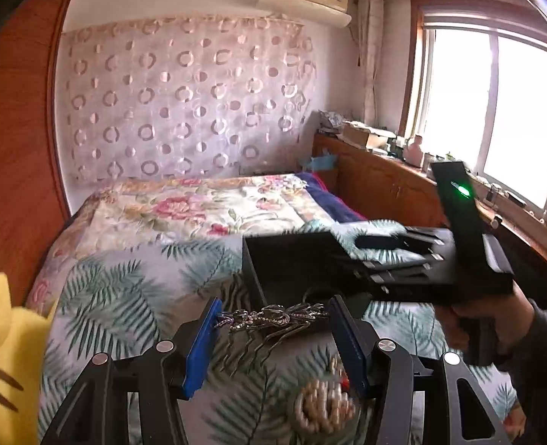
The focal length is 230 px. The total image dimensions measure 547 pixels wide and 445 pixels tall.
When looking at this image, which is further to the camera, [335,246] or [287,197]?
[287,197]

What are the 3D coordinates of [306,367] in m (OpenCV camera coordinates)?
(0.033, 0.147, 0.202)

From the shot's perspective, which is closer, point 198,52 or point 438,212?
point 438,212

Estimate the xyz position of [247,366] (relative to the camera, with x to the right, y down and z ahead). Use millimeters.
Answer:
(-26, 142, 198)

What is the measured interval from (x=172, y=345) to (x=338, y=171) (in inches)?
81.09

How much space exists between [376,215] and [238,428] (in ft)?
5.589

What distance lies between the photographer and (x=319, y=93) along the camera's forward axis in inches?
79.73

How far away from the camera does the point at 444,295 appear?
0.125 meters

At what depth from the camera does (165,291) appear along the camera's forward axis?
0.889 ft

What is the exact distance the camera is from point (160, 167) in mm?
1850

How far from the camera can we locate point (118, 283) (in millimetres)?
267

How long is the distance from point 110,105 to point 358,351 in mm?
2175

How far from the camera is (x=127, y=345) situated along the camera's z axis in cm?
19.2

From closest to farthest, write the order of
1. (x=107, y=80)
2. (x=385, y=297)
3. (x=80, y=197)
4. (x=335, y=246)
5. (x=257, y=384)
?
(x=385, y=297) < (x=257, y=384) < (x=335, y=246) < (x=107, y=80) < (x=80, y=197)

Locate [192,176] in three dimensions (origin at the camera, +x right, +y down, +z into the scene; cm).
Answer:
(-73.7, -42.8, 201.9)

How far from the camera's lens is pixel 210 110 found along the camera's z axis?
178.8 centimetres

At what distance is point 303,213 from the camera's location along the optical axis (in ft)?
3.677

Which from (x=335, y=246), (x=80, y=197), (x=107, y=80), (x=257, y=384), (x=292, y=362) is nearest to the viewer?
(x=257, y=384)

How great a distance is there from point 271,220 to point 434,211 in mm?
986

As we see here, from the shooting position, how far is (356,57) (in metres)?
1.906

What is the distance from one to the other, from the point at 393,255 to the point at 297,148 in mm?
2001

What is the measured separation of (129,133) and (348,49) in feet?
7.344

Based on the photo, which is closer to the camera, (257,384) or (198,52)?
(257,384)
